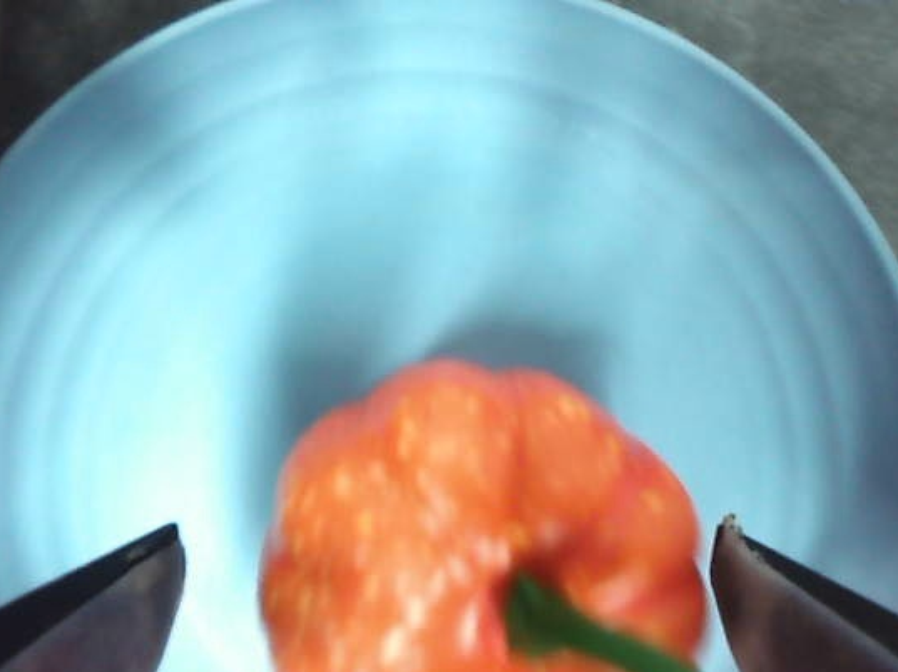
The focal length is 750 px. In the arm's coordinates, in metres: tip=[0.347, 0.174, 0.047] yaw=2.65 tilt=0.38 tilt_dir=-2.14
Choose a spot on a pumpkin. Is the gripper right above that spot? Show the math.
Pumpkin: at (479, 569)
Going straight down, the gripper lands at: (450, 544)
Offset right in the image ≈ 0.004 m
Offset up in the image ≈ 0.000 m
Image right, in the arm's axes = (cos(yaw), sin(yaw)) = (cos(2.65), sin(2.65)) = (-0.882, 0.472)
Image up, in the arm's axes = (-sin(yaw), cos(yaw)) = (-0.472, -0.882)
Move = offset right × image right + offset up × image up = 0.004 × (-0.882, 0.472) + 0.000 × (-0.472, -0.882) = (-0.004, 0.002) m
Target = tip + move = (0.347, 0.174) + (-0.004, 0.002) = (0.343, 0.176) m
Length of the move = √((-0.004)² + 0.002²) = 0.004 m
Lined up (within 0.02 m)? 0.004 < 0.02, so yes
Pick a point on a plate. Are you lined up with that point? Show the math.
Plate: at (403, 201)
Going straight down, the gripper lands at: (450, 544)
Offset right in the image ≈ -0.010 m
Offset up in the image ≈ 0.070 m
Image right, in the arm's axes = (cos(yaw), sin(yaw)) = (cos(2.65), sin(2.65)) = (-0.882, 0.472)
Image up, in the arm's axes = (-sin(yaw), cos(yaw)) = (-0.472, -0.882)
Move = offset right × image right + offset up × image up = -0.010 × (-0.882, 0.472) + 0.070 × (-0.472, -0.882) = (-0.024, -0.066) m
Target = tip + move = (0.347, 0.174) + (-0.024, -0.066) = (0.323, 0.108) m
Length of the move = √((-0.024)² + (-0.066)²) = 0.070 m
Lined up (within 0.02 m)? 0.070 ≥ 0.02, so no
